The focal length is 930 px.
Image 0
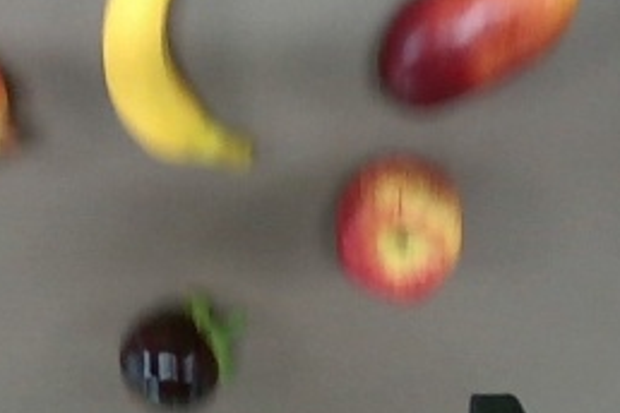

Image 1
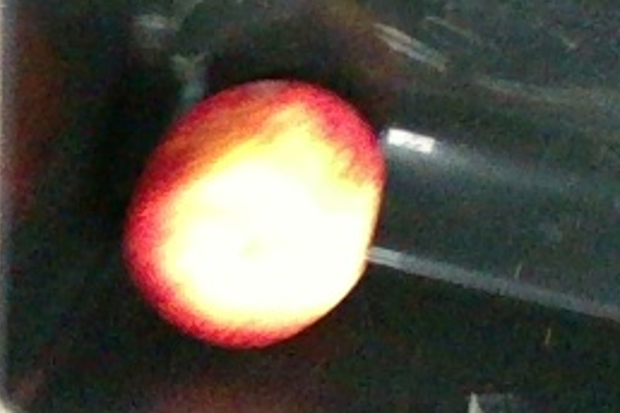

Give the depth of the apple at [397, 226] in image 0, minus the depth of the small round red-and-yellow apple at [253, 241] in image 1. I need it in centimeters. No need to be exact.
23 cm

